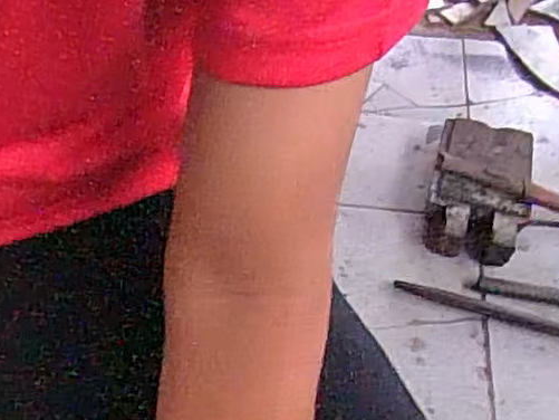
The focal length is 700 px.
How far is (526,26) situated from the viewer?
1192 millimetres

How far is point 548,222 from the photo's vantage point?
0.879m

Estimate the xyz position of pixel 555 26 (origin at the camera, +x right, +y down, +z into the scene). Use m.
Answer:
(0.454, -0.302, 1.170)

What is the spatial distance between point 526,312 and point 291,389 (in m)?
0.628

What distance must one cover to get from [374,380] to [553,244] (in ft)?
1.884

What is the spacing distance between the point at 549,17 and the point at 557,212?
480mm

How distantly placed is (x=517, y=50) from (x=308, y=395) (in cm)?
101.3

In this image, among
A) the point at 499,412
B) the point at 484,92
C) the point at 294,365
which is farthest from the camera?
the point at 484,92

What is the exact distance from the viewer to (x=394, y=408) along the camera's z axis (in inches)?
15.49

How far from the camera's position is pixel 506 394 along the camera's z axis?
77.2 centimetres

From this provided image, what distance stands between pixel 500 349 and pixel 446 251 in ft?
0.464

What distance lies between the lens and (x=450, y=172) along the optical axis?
899 mm

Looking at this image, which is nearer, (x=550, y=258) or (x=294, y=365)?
(x=294, y=365)

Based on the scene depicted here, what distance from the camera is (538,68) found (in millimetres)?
1144

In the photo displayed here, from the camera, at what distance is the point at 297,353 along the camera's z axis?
29.9cm

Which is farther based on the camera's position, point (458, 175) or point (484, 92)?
point (484, 92)

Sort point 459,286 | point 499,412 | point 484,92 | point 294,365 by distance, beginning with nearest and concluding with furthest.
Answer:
point 294,365
point 499,412
point 459,286
point 484,92

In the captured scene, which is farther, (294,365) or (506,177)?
(506,177)

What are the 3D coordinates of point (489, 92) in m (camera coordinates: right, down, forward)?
(0.326, -0.183, 1.103)

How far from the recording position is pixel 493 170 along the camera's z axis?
898 millimetres

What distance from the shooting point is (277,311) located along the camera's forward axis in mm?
295

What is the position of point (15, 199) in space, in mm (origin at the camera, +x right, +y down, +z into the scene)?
(-139, -6, 366)

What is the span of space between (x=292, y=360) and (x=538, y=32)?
103.9cm
